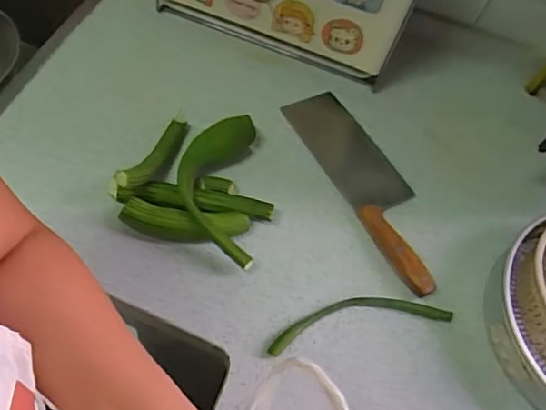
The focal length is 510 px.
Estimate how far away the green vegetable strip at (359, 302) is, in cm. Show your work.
Endpoints: (265, 350), (452, 312)
Real size ~ 21.3 cm
Apparent size = sqrt((452 - 265)**2 + (350 - 312)**2) = 191 px
Distance from the camera = focal length * real size / apparent size = 510 * 21.3 / 191 = 56.9 cm
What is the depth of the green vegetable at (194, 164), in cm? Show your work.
Endpoints: (247, 115), (242, 269)
Real size ~ 18.9 cm
Apparent size = sqrt((247 - 242)**2 + (269 - 115)**2) = 154 px
Distance from the camera = focal length * real size / apparent size = 510 * 18.9 / 154 = 62.6 cm
